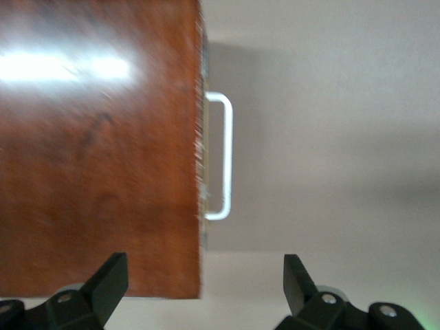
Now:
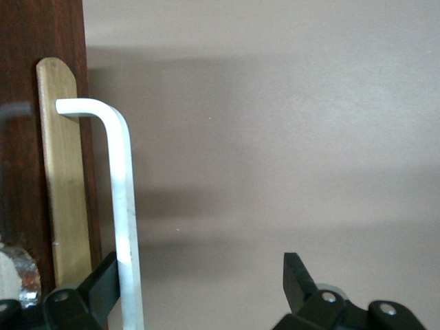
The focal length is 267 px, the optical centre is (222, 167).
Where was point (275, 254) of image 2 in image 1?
[316, 175]
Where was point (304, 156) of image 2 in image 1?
[340, 123]
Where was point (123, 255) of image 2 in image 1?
moved
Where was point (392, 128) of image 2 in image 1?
[389, 111]
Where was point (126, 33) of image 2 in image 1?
[248, 38]
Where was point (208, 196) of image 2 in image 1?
[284, 141]
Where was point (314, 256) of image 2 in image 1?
[336, 177]
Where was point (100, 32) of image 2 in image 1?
[231, 36]
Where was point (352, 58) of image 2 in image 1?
[375, 69]
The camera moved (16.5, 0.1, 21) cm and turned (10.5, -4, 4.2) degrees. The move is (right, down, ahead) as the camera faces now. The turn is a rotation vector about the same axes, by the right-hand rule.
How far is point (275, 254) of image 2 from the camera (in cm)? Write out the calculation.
Same point in image 1: (316, 175)
Lens distortion: small
Corrected for the turn = (316, 175) rotated by (-10.5, 4, -4.2) degrees = (342, 218)
Shift in x = 342 − 275 = 67 px
Pixels from centre = 342 − 222 = 120 px
Depth = (focal length × move right − pixels from centre × move ahead) / shift = (267 × 16.5 − 120 × 21) / 67 = (4405.5 − 2520) / 67 = 1885.5 / 67 = 28.1 cm
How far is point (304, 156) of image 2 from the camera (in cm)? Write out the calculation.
Same point in image 1: (340, 123)
Lens distortion: small
Corrected for the turn = (340, 123) rotated by (-10.5, 4, -4.2) degrees = (359, 162)
Shift in x = 359 − 304 = 55 px
Pixels from centre = 359 − 222 = 137 px
Depth = (focal length × move right − pixels from centre × move ahead) / shift = (267 × 16.5 − 137 × 21) / 55 = (4405.5 − 2877) / 55 = 1528.5 / 55 = 27.8 cm
